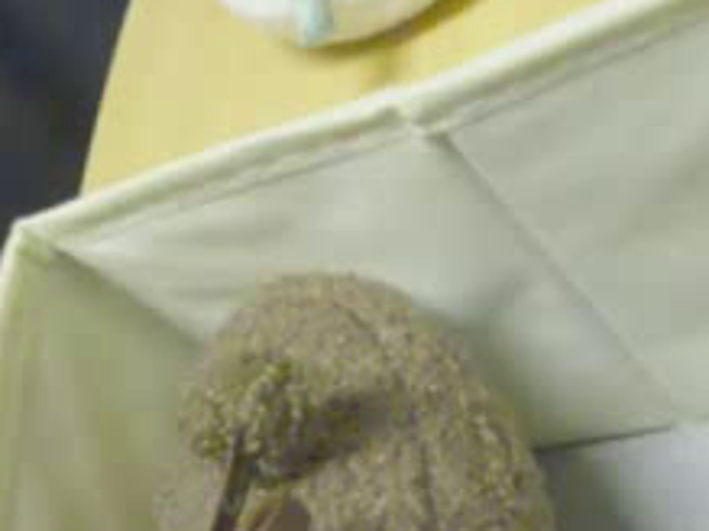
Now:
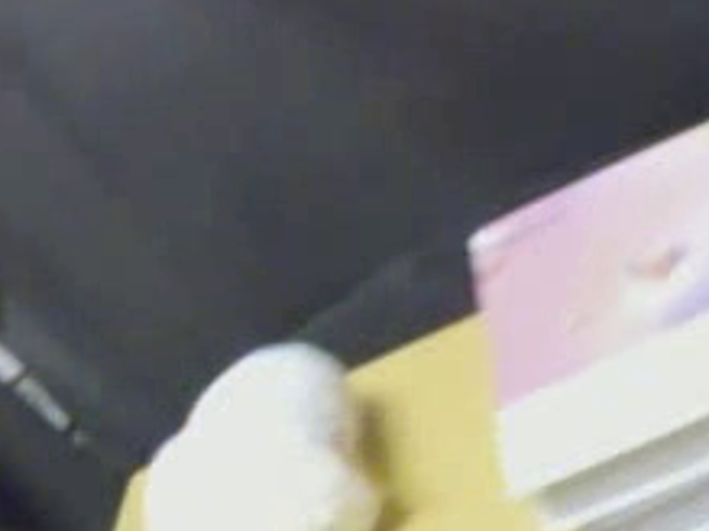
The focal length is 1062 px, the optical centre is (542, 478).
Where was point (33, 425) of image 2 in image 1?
out of view
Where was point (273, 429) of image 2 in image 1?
out of view
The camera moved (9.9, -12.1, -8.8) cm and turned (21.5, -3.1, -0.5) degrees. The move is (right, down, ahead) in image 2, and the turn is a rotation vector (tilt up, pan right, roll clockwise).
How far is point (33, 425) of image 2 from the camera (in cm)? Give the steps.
In image 1: out of view, so can't triangulate
Depth ~ 82.0 cm
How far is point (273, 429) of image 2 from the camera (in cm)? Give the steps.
In image 1: out of view, so can't triangulate
Depth ~ 54.6 cm
